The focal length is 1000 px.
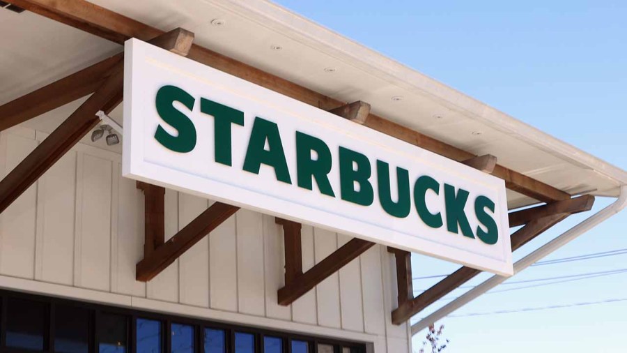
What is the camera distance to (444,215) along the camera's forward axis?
7629 millimetres

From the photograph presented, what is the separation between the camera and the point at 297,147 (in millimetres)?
6574

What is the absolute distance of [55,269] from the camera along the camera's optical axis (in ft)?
25.1

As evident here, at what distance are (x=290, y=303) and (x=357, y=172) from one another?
2782mm

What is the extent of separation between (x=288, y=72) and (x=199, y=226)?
169 cm

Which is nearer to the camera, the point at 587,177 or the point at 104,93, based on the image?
the point at 104,93

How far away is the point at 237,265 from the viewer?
9.10 metres

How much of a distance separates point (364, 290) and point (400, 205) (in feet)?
10.6

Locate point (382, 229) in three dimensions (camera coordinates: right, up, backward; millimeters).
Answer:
(483, -370, -7016)

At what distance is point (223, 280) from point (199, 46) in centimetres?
302

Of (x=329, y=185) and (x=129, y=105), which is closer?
(x=129, y=105)

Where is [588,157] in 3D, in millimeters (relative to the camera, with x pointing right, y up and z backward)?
(2425, 169, -8797)

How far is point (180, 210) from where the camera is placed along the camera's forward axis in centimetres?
884

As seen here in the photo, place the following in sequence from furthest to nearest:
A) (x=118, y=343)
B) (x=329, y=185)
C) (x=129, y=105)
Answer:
1. (x=118, y=343)
2. (x=329, y=185)
3. (x=129, y=105)

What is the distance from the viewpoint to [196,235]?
7922 mm

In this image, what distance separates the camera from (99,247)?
8.04 meters

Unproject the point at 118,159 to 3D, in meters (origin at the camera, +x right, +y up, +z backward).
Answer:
(-1.66, 0.15, -8.48)

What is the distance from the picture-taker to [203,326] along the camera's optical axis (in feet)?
28.7

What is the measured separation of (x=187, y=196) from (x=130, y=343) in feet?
4.86

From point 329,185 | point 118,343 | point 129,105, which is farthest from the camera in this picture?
point 118,343

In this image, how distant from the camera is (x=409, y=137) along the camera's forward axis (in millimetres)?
8023

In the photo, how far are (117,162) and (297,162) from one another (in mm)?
2486
